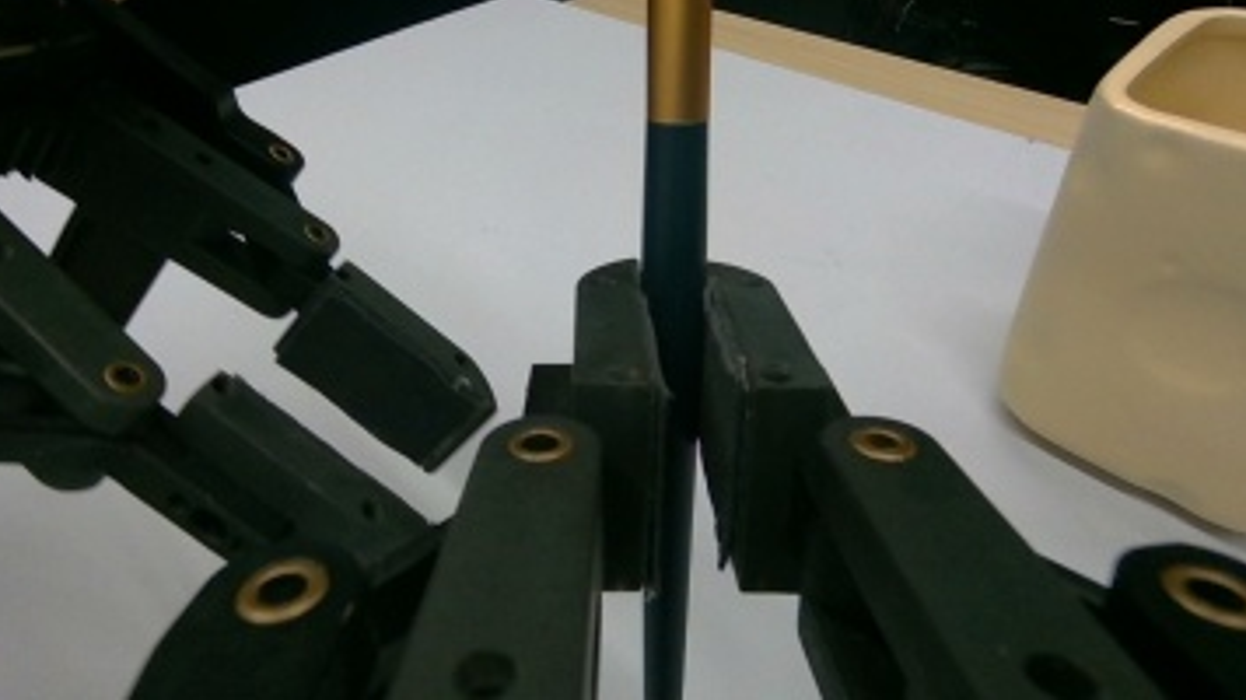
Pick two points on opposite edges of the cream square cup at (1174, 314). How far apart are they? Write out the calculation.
Real size ~ 13.0 cm
Endpoints: (1174, 19), (1174, 502)
Size in the image = 502 - 19 = 483 px
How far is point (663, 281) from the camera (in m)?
0.09
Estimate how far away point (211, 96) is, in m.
0.14
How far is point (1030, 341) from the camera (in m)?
0.22
